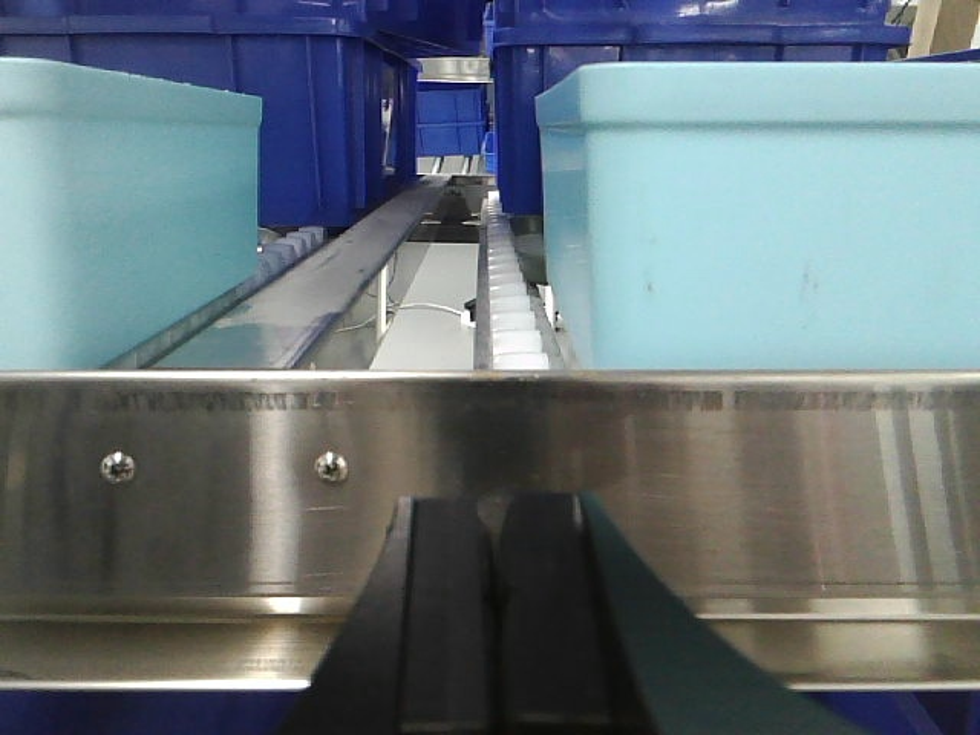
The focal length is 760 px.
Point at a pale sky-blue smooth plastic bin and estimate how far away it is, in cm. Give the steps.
Position in the image: (130, 179)
Edges: (130, 75), (130, 346)
Size in pixels = 346 - 75 = 271 px
Actual size ≈ 10.7 cm
Distance = focal length * actual size / size in pixels = 760 * 10.7 / 271 = 30.0 cm
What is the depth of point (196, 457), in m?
0.224
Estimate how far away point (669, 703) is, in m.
0.066
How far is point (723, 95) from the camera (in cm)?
24.0
